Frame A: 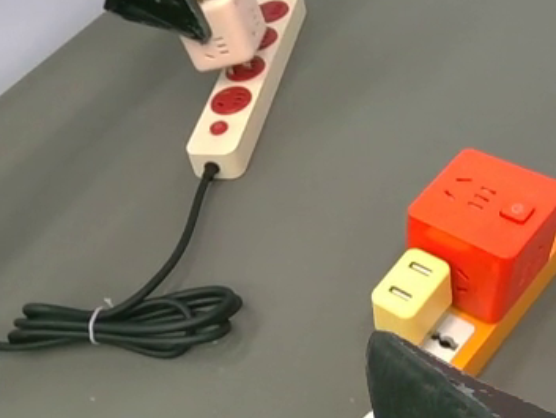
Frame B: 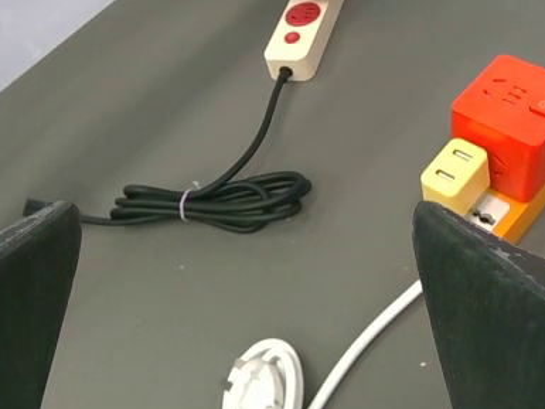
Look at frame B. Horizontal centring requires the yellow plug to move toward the left.
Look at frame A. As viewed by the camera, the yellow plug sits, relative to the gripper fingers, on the right.
